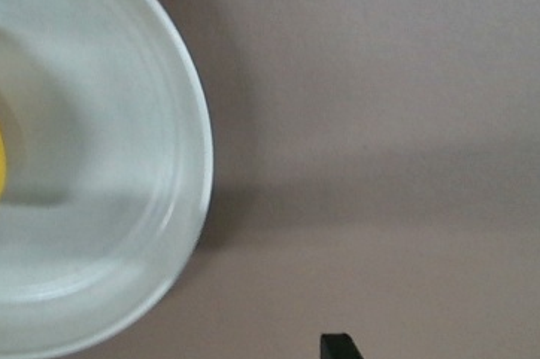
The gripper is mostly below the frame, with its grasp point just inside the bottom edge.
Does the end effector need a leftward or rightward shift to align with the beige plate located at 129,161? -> left
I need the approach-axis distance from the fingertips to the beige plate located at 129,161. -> about 78 millimetres
